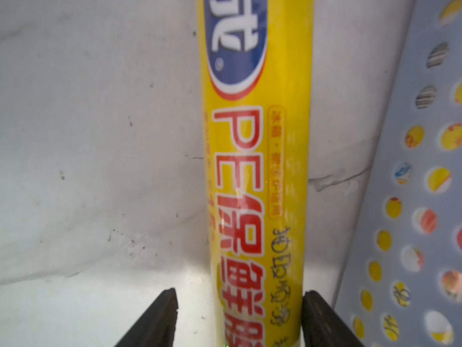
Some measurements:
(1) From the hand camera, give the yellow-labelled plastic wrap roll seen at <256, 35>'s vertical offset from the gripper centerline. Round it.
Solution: up 10 cm
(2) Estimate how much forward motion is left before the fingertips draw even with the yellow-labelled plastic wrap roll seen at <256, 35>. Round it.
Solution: 1 cm
